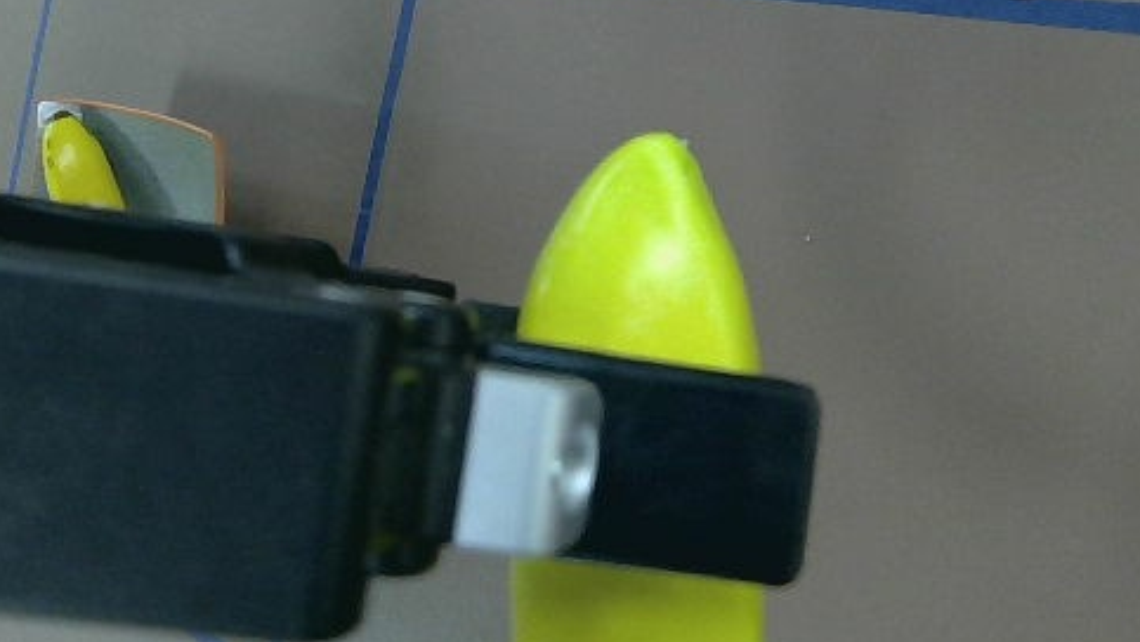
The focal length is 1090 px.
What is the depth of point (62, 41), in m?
0.805
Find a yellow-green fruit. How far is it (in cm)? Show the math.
Location: (79, 175)
Opposite edges: (46, 180), (105, 156)
Size in pixels = sqrt((105 - 46)^2 + (180 - 156)^2) = 64 px
Physical size: about 3.6 cm
Distance = focal length * physical size / size in pixels = 1090 * 3.6 / 64 = 61.3 cm
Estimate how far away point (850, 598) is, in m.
0.389
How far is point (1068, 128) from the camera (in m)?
0.359
